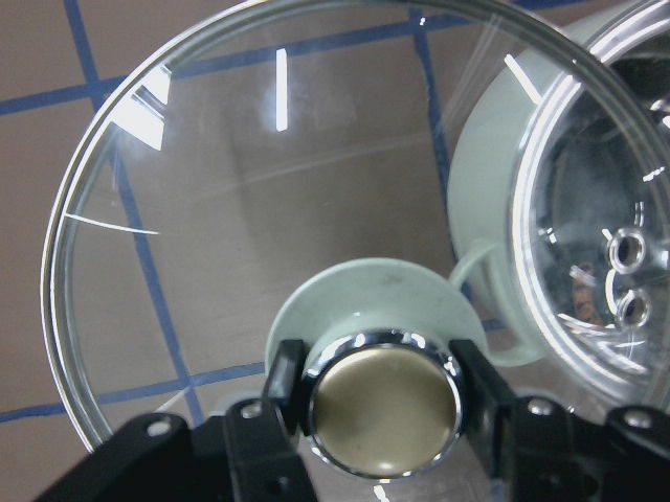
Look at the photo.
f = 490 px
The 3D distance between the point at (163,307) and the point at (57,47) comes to 21 cm.
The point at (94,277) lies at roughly 38 cm from the camera.
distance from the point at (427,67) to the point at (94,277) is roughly 30 cm
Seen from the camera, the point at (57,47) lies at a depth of 35 cm.
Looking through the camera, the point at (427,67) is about 36 cm away.
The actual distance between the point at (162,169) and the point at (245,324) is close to 14 cm.
